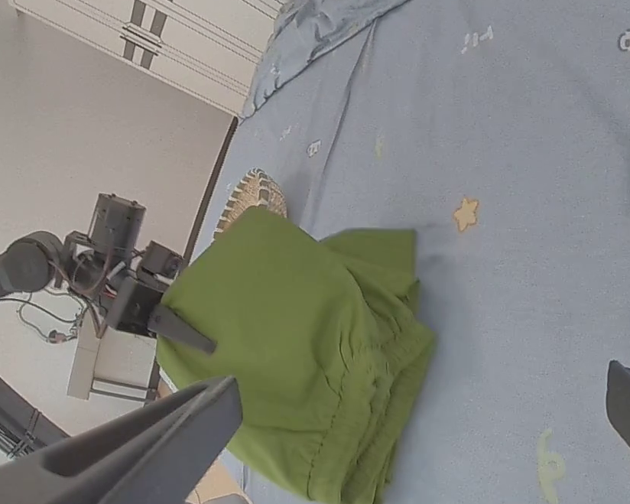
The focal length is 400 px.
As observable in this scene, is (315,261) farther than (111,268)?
No

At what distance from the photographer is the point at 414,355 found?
35.1cm

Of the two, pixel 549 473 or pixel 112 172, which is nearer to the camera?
pixel 549 473

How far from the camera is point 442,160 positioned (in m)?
0.423

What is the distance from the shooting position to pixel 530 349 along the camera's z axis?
0.891 ft

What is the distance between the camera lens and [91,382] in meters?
3.159

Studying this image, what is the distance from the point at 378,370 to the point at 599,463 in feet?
0.597

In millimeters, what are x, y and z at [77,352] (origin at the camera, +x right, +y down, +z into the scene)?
(-1926, 834, 3088)

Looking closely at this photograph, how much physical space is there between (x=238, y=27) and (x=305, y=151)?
4.347ft

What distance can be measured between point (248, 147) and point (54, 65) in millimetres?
2656

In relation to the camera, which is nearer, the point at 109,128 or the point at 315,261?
the point at 315,261

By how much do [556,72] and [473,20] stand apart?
0.637ft

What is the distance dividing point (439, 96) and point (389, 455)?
0.412 meters

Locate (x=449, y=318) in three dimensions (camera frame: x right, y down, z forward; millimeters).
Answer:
(122, 64, 352)

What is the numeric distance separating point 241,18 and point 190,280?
167.9 cm

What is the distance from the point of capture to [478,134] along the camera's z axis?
0.380 m

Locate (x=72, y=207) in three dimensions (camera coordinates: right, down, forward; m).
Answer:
(-1.981, -0.293, 3.072)

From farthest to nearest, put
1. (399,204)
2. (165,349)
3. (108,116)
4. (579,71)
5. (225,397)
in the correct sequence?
(108,116) → (399,204) → (165,349) → (579,71) → (225,397)

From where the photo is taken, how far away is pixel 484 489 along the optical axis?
0.271m

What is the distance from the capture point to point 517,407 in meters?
0.267

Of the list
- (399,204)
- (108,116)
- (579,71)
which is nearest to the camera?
(579,71)

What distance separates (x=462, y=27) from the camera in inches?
18.08

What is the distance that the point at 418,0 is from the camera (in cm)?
59.4
